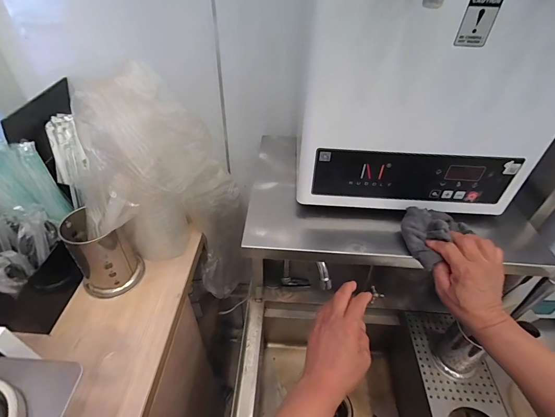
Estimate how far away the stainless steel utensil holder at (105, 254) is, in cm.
63.4
